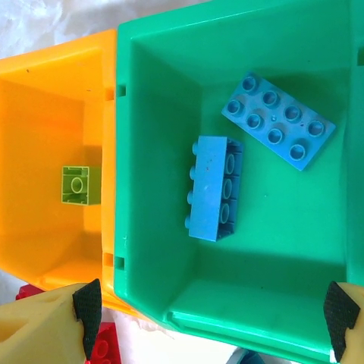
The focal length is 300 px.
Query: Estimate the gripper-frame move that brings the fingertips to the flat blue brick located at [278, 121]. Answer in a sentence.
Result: To touch the flat blue brick located at [278, 121], the robot must shift its gripper 4.0 cm to the right, 3.0 cm up and 10.5 cm forward.
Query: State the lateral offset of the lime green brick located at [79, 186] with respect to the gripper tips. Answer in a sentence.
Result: Seen from the wrist camera, the lime green brick located at [79, 186] is offset from the fingertips by 10.8 cm to the left.
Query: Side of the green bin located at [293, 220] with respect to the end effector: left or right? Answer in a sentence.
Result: Relative to the end effector, the green bin located at [293, 220] falls on the right.
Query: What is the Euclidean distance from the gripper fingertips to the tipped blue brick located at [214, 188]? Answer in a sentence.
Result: The Euclidean distance from the gripper fingertips to the tipped blue brick located at [214, 188] is 9.2 cm.
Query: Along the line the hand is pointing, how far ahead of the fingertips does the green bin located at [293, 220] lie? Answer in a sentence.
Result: The approach depth from the fingertips to the green bin located at [293, 220] is about 9.3 cm.
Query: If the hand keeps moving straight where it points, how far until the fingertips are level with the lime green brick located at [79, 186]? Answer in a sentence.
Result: Projected onto the approach axis, the distance from the fingertips to the lime green brick located at [79, 186] comes to 15.3 cm.
